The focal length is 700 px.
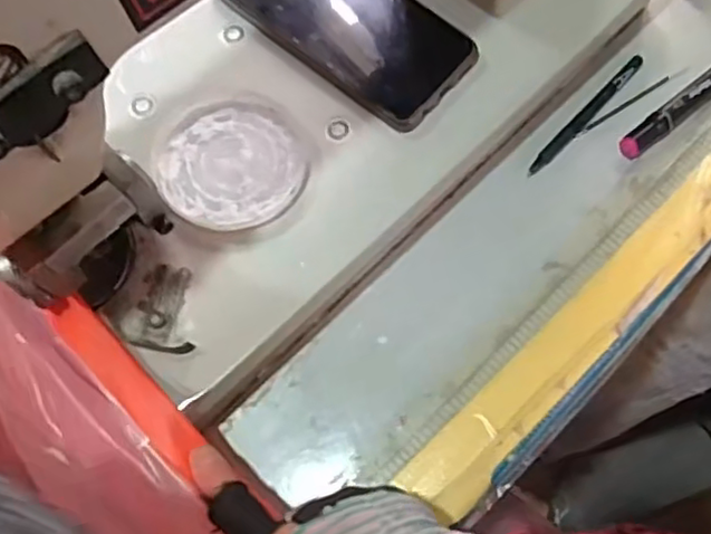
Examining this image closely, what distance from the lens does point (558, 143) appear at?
486 millimetres

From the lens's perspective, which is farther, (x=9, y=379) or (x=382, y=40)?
(x=382, y=40)

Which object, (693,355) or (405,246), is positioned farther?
(693,355)

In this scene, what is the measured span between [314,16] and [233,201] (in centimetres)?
13.6

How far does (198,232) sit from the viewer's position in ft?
1.41

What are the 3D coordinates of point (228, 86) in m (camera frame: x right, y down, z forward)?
(-0.079, -0.114, 0.466)

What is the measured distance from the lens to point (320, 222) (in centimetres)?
42.7

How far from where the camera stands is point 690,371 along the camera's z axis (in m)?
0.65

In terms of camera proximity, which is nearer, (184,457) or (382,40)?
(184,457)

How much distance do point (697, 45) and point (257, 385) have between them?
401mm

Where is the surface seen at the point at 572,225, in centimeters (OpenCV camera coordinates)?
(14.9, -2.8, 47.0)

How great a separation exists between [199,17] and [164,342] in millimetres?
223

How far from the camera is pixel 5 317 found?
41.3 centimetres

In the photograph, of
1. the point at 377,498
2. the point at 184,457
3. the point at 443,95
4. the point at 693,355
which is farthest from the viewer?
the point at 693,355

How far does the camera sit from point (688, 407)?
1.11m

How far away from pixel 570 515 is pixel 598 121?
0.79 metres

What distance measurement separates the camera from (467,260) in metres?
0.46

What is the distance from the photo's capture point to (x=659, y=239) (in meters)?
0.45

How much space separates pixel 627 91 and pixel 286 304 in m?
0.29

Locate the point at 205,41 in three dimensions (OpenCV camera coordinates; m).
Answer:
(-0.096, -0.147, 0.483)

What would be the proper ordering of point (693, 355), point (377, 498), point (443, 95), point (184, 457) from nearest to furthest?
point (377, 498), point (184, 457), point (443, 95), point (693, 355)

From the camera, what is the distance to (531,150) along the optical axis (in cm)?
48.7

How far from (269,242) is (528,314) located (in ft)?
0.57
